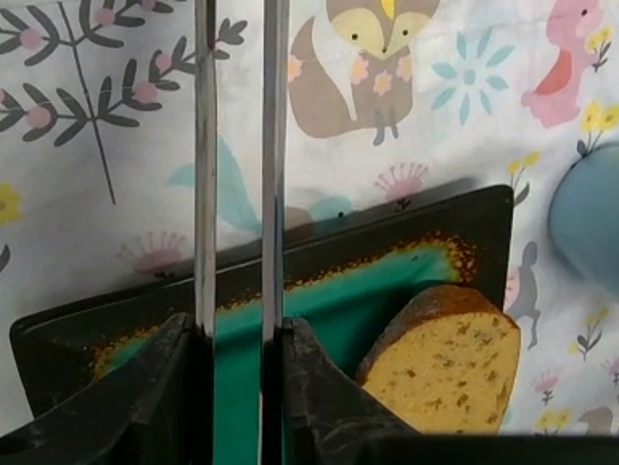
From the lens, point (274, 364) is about 5.2 inches away.
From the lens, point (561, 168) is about 12.4 inches away.
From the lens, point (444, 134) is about 10.7 inches away.
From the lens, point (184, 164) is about 8.8 inches away.
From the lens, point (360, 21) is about 9.3 inches away.
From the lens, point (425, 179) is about 10.8 inches away.
